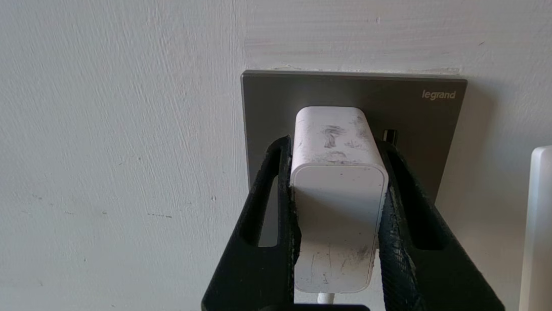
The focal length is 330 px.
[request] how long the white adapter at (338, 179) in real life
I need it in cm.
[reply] 6.9 centimeters
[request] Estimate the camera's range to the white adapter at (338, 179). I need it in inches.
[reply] 3.8 inches
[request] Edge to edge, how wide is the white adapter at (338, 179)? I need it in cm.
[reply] 2.7 centimeters
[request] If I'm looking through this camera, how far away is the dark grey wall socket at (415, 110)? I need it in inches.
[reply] 5.3 inches
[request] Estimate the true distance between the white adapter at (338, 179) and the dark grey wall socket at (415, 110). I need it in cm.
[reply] 5.8 centimeters
